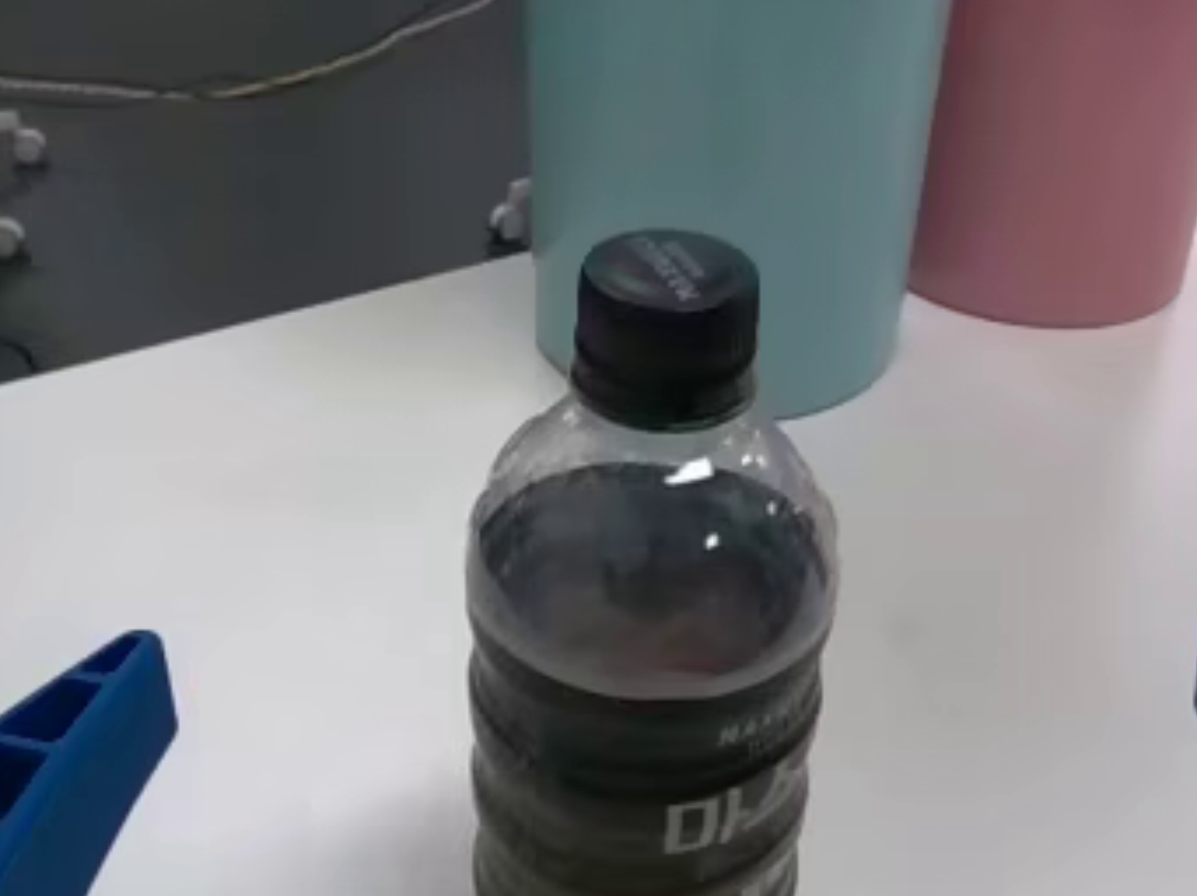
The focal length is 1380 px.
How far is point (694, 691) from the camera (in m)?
0.230
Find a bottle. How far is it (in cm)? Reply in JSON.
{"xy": [652, 596], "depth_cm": 22.6}
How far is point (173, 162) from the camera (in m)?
2.689
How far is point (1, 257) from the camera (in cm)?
230.5
